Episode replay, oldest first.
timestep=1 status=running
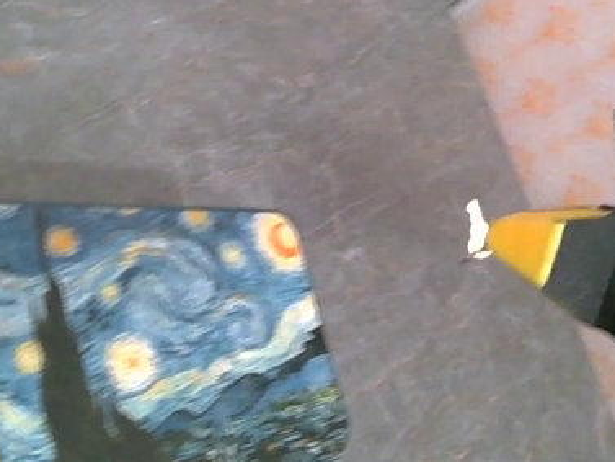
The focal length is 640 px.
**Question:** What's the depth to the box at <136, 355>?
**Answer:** 25.6 cm

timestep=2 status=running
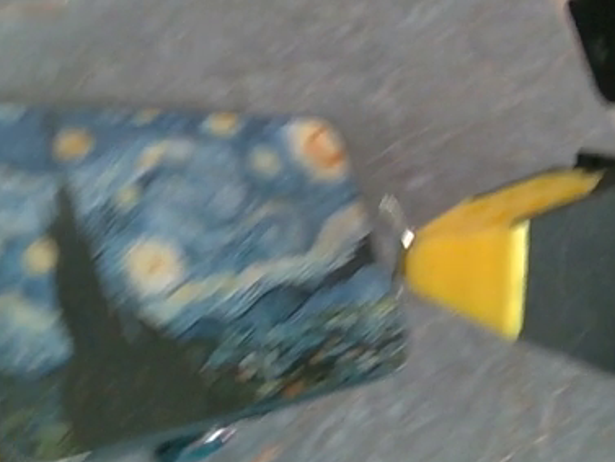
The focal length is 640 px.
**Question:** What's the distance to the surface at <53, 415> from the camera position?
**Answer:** 19.9 cm

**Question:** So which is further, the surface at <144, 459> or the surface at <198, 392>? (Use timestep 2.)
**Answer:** the surface at <144, 459>

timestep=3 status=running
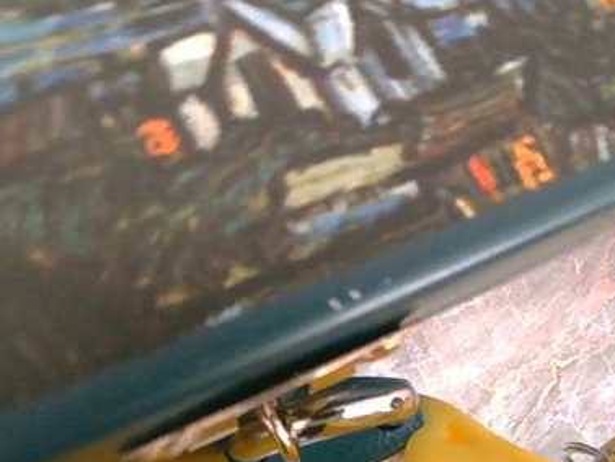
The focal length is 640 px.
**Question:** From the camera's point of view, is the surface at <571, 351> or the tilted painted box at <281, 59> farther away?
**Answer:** the surface at <571, 351>

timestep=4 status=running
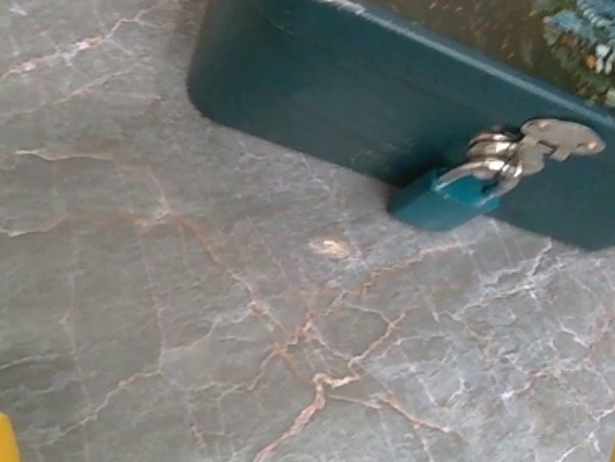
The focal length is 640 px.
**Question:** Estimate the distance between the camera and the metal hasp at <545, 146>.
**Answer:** 16.2 cm

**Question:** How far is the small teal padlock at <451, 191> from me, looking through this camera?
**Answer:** 18.9 cm

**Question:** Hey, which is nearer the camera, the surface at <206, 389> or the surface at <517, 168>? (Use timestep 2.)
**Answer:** the surface at <206, 389>

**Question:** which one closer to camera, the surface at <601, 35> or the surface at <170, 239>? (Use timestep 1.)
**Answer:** the surface at <170, 239>

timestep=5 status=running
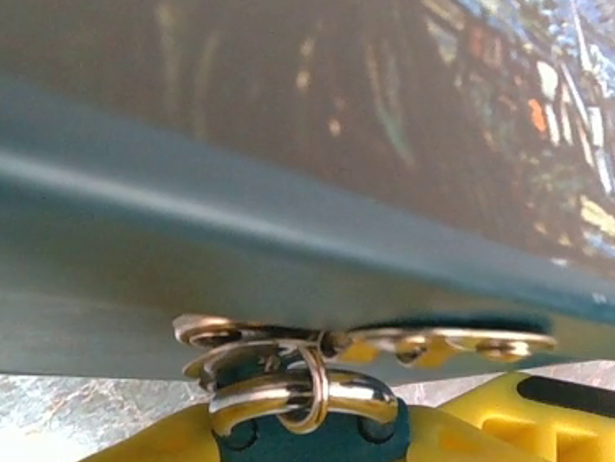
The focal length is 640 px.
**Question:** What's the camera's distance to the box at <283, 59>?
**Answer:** 4.6 cm

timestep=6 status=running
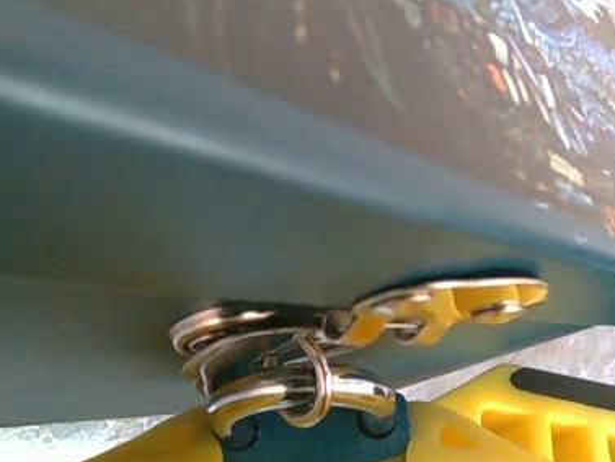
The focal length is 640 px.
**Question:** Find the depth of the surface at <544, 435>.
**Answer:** 12.2 cm

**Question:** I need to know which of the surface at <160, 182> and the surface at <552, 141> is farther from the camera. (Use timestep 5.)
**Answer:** the surface at <552, 141>

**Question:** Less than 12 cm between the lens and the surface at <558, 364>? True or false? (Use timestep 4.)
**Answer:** false

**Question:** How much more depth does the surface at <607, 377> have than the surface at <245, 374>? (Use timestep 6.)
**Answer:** 38.7 cm

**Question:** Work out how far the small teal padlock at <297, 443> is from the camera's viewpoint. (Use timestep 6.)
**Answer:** 7.8 cm

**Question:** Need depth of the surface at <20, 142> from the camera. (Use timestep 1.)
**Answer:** 33.8 cm

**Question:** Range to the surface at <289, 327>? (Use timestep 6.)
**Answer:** 7.1 cm

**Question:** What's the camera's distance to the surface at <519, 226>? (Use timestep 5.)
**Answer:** 6.1 cm

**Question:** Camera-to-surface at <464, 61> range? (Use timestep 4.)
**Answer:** 13.6 cm

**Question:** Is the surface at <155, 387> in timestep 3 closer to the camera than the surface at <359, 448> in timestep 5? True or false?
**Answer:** true

